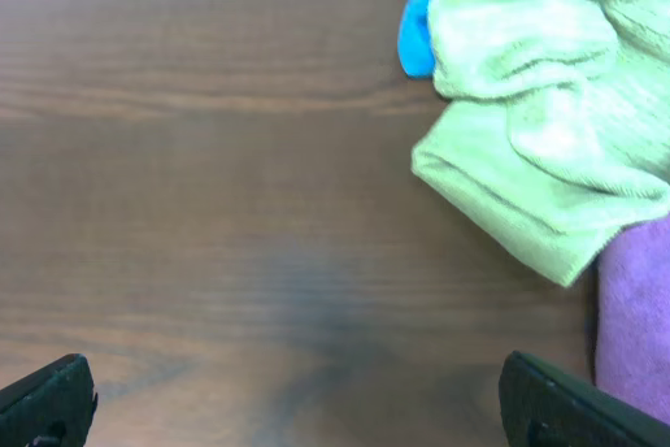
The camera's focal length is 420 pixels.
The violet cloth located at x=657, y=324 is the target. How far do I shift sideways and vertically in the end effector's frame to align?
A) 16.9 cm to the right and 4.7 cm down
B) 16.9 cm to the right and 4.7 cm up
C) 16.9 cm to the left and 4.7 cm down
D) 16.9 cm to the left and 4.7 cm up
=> A
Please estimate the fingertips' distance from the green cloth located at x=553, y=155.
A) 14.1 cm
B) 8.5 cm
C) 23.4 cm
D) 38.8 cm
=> C
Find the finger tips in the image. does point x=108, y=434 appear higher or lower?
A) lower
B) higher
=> A
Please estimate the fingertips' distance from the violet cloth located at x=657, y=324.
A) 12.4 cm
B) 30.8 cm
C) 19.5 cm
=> C
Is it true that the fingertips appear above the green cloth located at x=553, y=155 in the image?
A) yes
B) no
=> B
